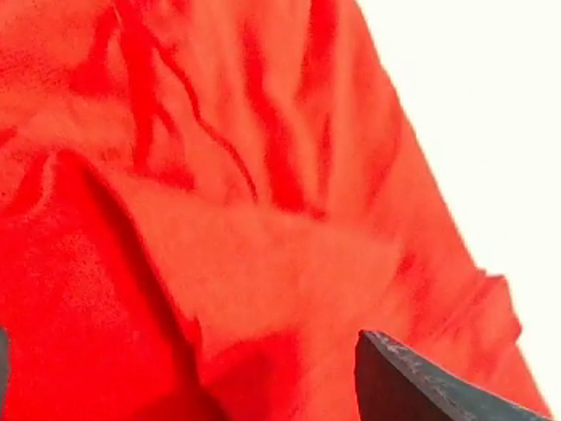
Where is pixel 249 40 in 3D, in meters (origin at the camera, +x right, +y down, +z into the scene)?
(-0.010, -0.050, 0.194)

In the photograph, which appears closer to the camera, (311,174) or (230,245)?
(230,245)

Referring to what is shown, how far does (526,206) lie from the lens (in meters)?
0.292

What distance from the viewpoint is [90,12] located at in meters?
0.167

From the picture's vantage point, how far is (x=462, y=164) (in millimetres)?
267

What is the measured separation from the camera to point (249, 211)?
189 mm

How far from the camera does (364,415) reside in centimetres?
14.1

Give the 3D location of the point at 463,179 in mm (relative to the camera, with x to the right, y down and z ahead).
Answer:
(72, -12, 266)

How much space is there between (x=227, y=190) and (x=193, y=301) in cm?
3.5

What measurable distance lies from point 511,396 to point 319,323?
109 mm

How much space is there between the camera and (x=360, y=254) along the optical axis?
21.5cm

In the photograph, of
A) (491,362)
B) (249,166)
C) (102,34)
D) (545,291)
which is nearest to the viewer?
(102,34)

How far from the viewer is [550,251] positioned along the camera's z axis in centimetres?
29.9

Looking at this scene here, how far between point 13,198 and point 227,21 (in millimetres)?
83

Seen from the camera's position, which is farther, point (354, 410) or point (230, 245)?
point (354, 410)

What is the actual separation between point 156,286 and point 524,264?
183 millimetres

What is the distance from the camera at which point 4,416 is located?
0.136m

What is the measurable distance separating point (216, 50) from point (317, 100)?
4.0 centimetres

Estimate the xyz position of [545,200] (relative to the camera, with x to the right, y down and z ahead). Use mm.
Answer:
(118, -4, 303)

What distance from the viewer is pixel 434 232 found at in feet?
0.789

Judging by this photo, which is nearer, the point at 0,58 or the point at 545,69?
the point at 0,58

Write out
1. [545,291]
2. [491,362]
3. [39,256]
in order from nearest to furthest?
[39,256] < [491,362] < [545,291]
